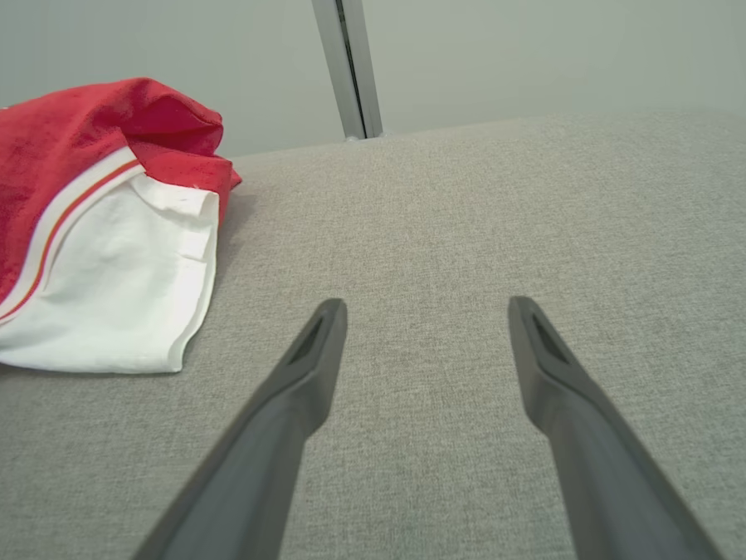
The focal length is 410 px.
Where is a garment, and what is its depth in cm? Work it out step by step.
Location: (56, 194)
Edge pixels: (60, 91), (60, 369)
Span in pixels = 369 - 91 = 278 px
True span: about 15.7 cm
Distance from the camera = focal length * true span / span in pixels = 410 * 15.7 / 278 = 23.2 cm
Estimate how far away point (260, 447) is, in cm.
6.7
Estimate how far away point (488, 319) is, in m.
0.214
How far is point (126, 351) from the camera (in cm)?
21.5
